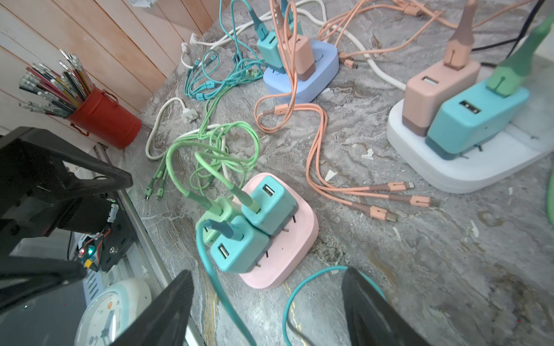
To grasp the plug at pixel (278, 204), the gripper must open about 44 millimeters.
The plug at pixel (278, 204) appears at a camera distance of 162 millimeters.
